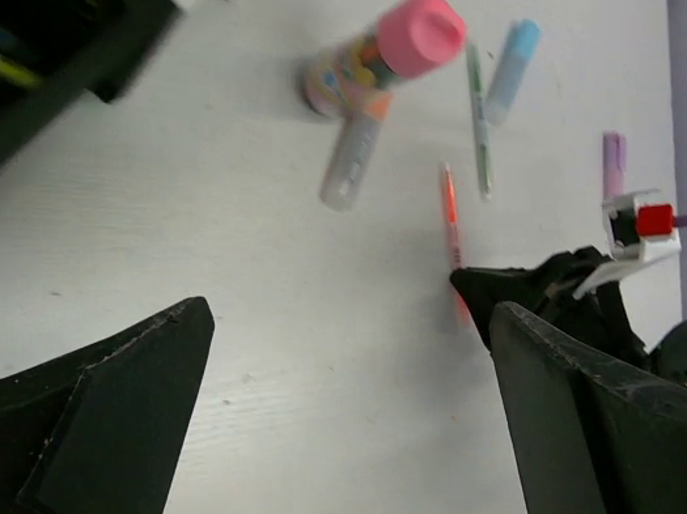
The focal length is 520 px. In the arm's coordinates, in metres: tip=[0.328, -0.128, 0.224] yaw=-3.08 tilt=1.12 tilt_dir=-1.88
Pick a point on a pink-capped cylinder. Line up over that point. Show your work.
Pink-capped cylinder: at (422, 33)
Where the gripper would land: (157, 310)
Error right in the image ≈ 0.096 m
Error up in the image ≈ 0.151 m
Image right, in the arm's axes = (cos(yaw), sin(yaw)) = (cos(-3.08), sin(-3.08)) = (-0.998, -0.062)
Image up, in the arm's axes = (-sin(yaw), cos(yaw)) = (0.062, -0.998)
Move = error right * image right + error up * image up = 0.096 * (-0.998, -0.062) + 0.151 * (0.062, -0.998) = (-0.086, -0.157) m
Goal = tip + move = (0.328, -0.128) + (-0.086, -0.157) = (0.242, -0.285) m
Distance to move = sqrt((-0.086)^2 + (-0.157)^2) = 0.179 m
Lined up already (within 0.02 m)? 0.179 >= 0.02, so no
